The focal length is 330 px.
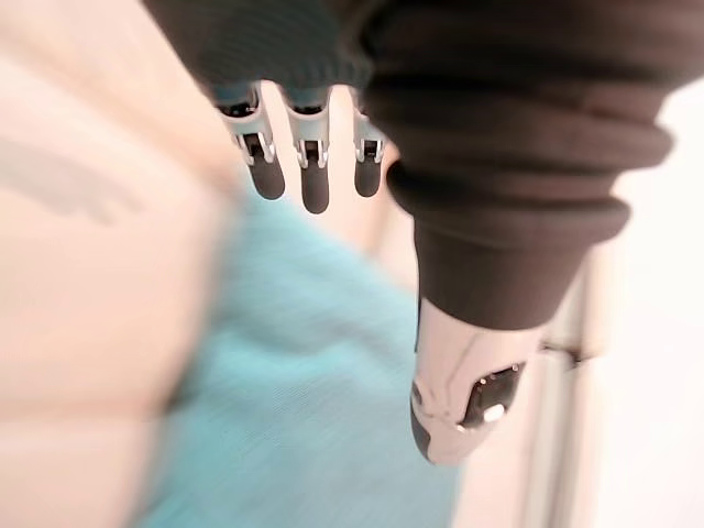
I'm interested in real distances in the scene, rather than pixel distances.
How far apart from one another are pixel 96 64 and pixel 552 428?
0.65 m

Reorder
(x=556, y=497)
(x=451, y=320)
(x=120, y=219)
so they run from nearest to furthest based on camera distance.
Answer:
1. (x=451, y=320)
2. (x=120, y=219)
3. (x=556, y=497)

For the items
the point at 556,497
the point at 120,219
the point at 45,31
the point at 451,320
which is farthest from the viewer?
the point at 556,497

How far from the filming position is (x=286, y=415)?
0.21m

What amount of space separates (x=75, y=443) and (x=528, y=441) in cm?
55.6

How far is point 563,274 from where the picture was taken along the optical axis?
0.06 meters

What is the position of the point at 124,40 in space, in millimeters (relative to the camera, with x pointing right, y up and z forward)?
(-132, 130, 186)

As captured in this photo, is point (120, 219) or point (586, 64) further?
point (120, 219)

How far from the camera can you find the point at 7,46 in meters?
0.14

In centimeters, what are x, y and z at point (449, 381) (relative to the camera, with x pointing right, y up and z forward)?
(2.0, -2.4, 7.4)

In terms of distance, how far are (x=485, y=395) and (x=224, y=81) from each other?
3.61 inches

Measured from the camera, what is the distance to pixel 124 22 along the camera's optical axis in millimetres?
185

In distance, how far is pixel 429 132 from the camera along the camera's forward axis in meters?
0.06

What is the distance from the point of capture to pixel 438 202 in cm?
6.0

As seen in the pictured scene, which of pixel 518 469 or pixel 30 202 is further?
pixel 518 469

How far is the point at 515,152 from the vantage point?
0.170ft

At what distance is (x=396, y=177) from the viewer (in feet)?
0.21

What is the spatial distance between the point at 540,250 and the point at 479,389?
34 millimetres

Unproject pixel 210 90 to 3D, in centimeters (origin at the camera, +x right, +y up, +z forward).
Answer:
(-4.2, 5.1, 9.4)

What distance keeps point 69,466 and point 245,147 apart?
21.8cm

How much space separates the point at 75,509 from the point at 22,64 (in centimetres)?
25.0

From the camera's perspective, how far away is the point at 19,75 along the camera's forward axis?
0.15m

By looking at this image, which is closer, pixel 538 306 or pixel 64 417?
pixel 538 306
